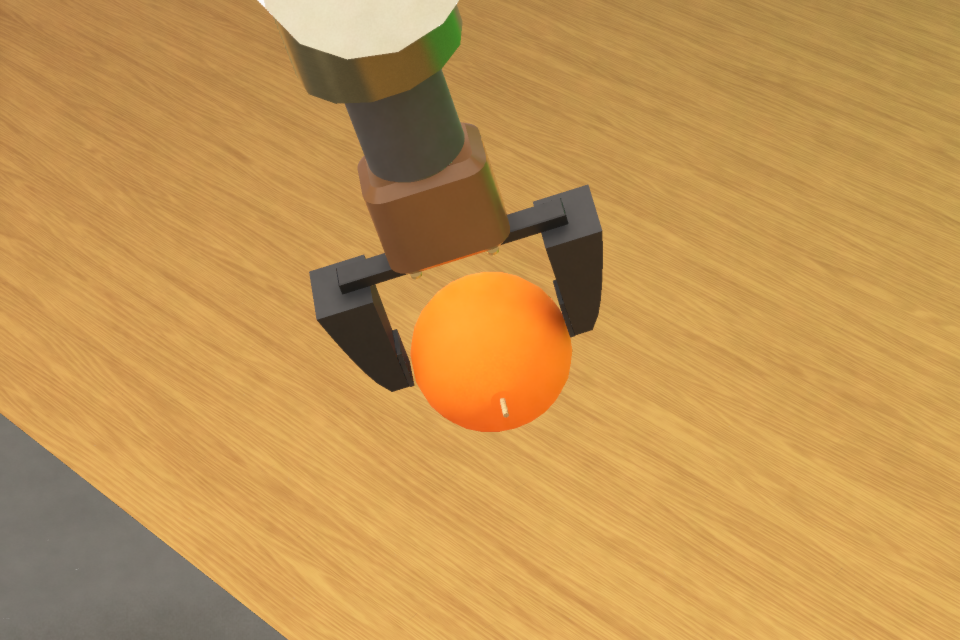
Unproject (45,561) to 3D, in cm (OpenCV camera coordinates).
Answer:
(-24.0, 13.3, 144.3)

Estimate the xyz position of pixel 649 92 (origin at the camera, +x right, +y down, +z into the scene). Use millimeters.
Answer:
(261, -351, 4028)

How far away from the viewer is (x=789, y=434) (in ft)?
10.013

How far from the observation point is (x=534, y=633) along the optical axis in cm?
267.2

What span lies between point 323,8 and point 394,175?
11.6 cm

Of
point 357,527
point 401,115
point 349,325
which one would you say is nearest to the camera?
point 401,115

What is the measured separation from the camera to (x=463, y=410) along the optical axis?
113.9 cm

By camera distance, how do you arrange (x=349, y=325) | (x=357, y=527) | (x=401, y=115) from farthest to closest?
(x=357, y=527), (x=349, y=325), (x=401, y=115)

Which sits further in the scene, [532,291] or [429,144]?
[532,291]

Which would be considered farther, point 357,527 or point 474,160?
point 357,527

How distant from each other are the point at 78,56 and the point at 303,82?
10.476 feet

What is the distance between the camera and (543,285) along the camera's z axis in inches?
134.24

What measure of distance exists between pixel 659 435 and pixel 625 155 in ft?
2.765

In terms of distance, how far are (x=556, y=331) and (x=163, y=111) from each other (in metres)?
2.874

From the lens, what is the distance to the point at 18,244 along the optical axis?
11.538 ft

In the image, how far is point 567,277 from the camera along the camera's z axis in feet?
3.655

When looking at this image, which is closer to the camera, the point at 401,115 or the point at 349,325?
the point at 401,115

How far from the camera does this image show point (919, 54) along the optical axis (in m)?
4.182

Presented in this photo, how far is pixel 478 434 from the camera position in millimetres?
3048

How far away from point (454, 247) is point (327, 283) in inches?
2.57

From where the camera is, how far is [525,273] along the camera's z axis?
3.442 m

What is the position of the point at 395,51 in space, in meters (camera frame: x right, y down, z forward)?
(-0.032, -0.101, 0.982)

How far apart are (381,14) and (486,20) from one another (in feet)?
11.040
